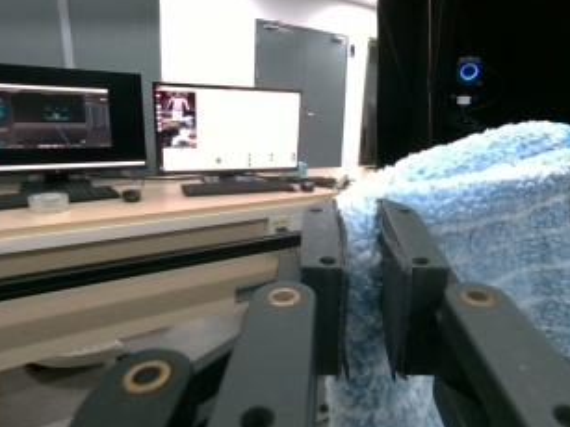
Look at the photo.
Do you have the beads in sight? no
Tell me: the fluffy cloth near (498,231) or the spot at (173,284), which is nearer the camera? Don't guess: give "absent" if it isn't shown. the fluffy cloth near (498,231)
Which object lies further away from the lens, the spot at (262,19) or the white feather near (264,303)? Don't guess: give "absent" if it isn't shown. absent
